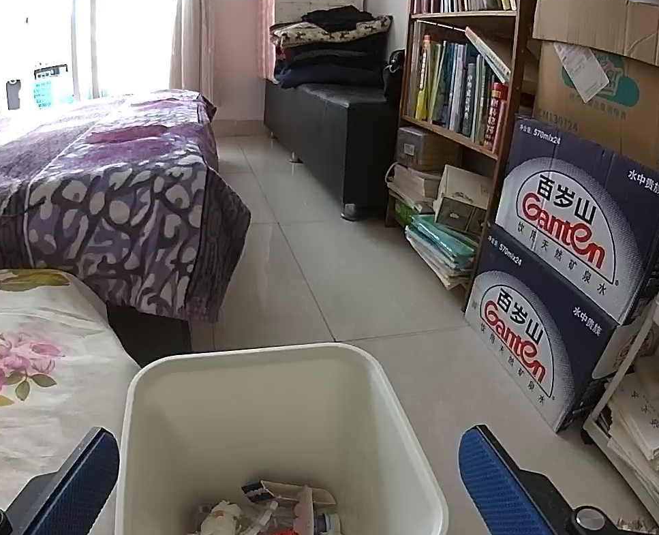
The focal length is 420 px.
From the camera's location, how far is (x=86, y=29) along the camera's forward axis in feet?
6.44

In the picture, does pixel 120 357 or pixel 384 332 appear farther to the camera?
pixel 384 332

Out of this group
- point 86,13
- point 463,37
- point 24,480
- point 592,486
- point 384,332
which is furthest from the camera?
point 86,13

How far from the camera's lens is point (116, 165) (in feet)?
1.92

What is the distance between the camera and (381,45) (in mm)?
1743

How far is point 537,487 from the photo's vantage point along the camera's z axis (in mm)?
75

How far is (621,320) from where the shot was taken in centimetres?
52.9

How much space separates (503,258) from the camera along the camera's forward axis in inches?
31.12

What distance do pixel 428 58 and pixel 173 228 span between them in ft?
2.83

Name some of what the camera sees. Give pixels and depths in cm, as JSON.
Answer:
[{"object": "dark bench", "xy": [332, 129], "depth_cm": 131.0}, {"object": "white plastic bin", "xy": [283, 429], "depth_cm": 40.9}, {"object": "bookshelf", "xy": [463, 60], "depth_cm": 93.7}]

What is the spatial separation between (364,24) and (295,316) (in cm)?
146.9

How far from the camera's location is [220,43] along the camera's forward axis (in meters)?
2.19

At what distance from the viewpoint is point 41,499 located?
6.0 centimetres

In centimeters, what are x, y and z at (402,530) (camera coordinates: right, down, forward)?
(6.5, 21.4, 29.5)

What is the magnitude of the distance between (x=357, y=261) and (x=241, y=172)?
882 mm

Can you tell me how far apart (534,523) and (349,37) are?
6.368ft

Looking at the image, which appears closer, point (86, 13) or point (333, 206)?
point (333, 206)

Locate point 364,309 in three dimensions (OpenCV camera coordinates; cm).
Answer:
(7.9, 9.3, 93.1)
